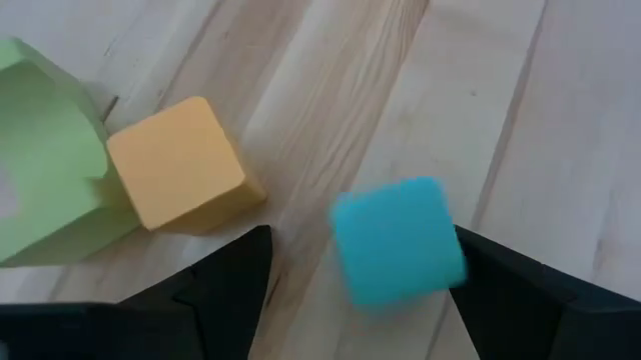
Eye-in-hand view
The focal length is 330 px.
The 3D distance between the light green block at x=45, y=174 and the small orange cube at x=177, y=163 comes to 2.1 inches.
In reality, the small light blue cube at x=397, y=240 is 1.1 inches wide.
